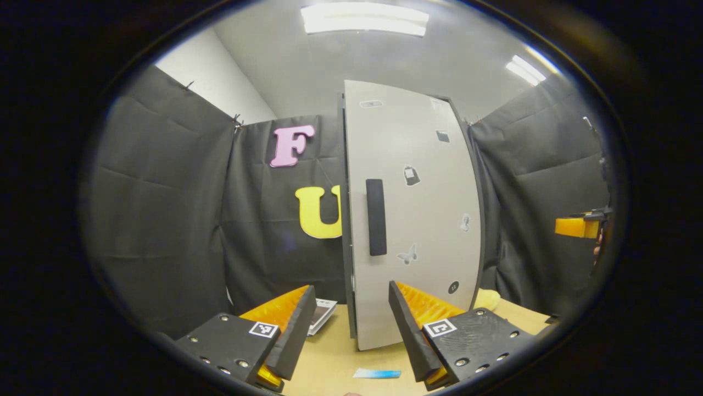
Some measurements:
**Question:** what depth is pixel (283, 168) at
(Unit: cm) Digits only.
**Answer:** 104.2

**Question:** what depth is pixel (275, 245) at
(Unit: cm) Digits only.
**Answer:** 92.6

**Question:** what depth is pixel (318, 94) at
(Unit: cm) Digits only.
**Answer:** 208.2

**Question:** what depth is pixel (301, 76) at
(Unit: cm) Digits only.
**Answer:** 166.1

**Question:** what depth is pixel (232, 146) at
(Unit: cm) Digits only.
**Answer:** 101.4

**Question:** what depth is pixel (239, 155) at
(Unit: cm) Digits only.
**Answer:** 101.6

